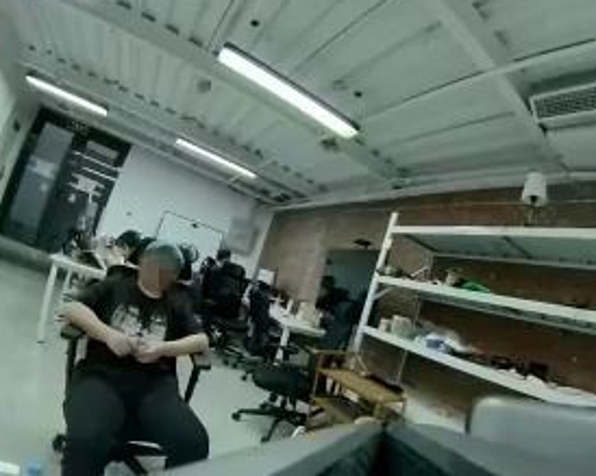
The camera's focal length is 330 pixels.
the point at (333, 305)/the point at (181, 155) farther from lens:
point at (181, 155)
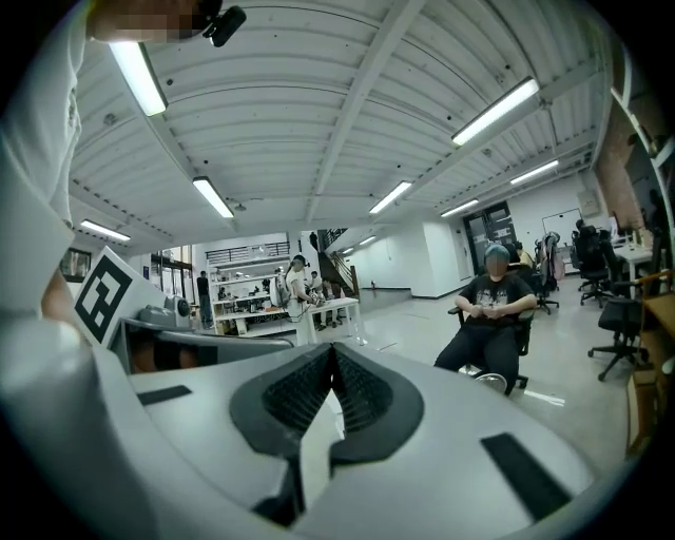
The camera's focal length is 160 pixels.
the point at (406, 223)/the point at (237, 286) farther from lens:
point at (406, 223)
